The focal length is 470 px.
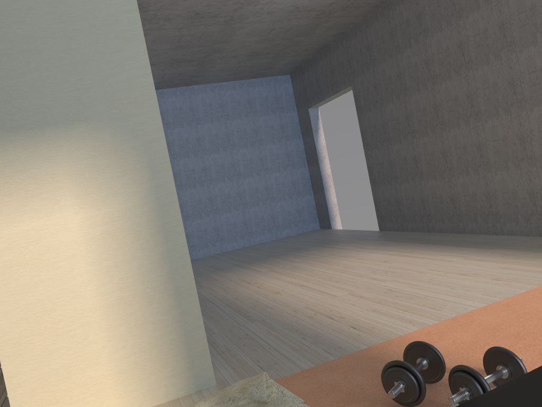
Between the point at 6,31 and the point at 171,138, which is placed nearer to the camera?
the point at 6,31

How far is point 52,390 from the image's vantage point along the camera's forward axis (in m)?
2.07

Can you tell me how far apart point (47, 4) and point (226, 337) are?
2.13 m

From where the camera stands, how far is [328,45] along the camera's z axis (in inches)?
270

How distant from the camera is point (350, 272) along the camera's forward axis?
14.0ft

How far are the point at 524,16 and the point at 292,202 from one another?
4873 millimetres

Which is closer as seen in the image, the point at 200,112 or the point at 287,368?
the point at 287,368

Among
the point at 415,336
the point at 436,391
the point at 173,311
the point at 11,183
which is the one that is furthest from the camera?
the point at 415,336

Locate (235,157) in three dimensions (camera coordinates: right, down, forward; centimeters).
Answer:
(-59, -78, 787)

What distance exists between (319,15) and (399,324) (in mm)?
4061

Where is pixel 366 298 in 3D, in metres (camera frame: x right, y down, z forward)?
(0.68, 0.67, 3.32)

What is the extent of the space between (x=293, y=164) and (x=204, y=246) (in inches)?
82.9

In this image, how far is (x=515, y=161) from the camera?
4259 millimetres

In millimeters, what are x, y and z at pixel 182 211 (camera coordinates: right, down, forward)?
(-1415, 132, 7535)

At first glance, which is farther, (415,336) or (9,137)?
(415,336)

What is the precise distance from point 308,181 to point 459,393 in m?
6.80

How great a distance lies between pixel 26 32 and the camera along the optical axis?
209 cm

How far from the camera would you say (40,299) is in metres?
2.07

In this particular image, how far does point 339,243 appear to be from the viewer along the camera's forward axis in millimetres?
6147

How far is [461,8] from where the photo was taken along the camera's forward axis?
448cm

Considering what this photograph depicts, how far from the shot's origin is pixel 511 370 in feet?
5.52

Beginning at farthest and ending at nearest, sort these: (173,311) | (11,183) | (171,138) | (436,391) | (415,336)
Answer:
(171,138) → (415,336) → (173,311) → (11,183) → (436,391)

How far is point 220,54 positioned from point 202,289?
3.20 metres
